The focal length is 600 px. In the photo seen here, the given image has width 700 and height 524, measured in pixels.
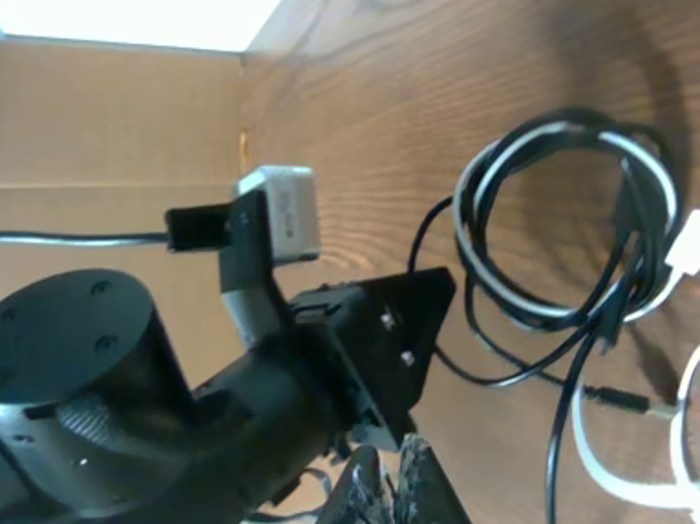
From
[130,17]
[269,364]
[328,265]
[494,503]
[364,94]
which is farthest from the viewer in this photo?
[130,17]

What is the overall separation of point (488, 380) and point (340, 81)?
0.352 m

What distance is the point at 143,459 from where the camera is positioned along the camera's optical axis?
185 mm

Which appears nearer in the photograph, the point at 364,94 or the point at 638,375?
the point at 638,375

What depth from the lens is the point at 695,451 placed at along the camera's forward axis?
9.88 inches

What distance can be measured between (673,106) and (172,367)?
23.0 cm

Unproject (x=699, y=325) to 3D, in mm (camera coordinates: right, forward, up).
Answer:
(150, 246, -27)

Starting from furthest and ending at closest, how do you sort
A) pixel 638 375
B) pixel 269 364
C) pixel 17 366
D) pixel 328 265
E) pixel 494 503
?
pixel 328 265 → pixel 494 503 → pixel 638 375 → pixel 269 364 → pixel 17 366

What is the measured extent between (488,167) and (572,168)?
0.172 ft

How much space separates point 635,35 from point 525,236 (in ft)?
0.406

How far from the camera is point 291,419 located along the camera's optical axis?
23.6 centimetres

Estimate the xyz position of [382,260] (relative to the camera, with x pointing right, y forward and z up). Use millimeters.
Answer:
(31, 541, 2)

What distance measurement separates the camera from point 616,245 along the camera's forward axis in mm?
275

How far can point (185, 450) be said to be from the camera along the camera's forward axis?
0.654 ft

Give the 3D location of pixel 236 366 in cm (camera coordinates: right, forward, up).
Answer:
(-4.7, 24.9, -4.3)

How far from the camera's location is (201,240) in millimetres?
268

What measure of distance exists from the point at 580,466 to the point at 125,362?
0.256m

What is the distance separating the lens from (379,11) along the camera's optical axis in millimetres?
510

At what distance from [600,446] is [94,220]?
840 mm

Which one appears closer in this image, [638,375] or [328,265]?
[638,375]

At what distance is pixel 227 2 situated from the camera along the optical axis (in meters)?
0.824

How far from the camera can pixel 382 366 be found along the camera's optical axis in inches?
9.59
